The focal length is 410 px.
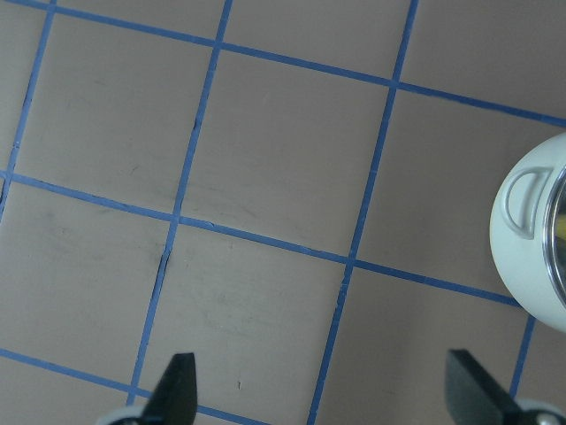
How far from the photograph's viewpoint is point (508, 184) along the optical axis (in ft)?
1.356

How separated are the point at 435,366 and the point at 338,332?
0.428ft

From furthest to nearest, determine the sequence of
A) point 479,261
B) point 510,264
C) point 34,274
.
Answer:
1. point 34,274
2. point 479,261
3. point 510,264

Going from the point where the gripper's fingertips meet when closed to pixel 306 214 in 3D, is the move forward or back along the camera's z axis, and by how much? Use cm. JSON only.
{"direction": "forward", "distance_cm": 37.4}

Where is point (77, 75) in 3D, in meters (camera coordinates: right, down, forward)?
(-0.285, -0.185, 0.555)

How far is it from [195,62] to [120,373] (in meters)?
0.427

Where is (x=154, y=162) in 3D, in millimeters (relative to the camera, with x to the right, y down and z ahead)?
(-177, -66, 547)

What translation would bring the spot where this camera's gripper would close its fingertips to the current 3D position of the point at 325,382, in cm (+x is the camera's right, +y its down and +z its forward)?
(3.9, 16.2, 37.1)

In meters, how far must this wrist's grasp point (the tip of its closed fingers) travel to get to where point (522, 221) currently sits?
0.354

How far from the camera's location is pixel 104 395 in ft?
1.798

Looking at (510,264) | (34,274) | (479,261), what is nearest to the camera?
(510,264)

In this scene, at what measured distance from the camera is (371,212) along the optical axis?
0.530 meters

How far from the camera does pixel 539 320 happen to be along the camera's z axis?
47.1 centimetres

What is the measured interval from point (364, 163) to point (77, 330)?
0.444m

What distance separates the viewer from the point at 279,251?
536 millimetres

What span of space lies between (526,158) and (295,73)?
302mm

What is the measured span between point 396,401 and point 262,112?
41.4 cm

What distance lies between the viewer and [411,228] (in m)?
0.527

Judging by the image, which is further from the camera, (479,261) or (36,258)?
(36,258)

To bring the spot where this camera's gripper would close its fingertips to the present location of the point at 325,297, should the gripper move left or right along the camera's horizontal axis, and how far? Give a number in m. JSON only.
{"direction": "right", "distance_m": 0.039}

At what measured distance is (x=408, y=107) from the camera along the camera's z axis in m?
0.528

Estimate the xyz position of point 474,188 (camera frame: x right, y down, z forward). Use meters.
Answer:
(0.240, -0.030, 0.523)

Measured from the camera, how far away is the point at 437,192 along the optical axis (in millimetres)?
525

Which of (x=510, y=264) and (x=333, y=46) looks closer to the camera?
(x=510, y=264)

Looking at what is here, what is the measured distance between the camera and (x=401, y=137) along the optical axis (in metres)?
0.529

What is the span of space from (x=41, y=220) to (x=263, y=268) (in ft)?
1.017

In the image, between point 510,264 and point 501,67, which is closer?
point 510,264
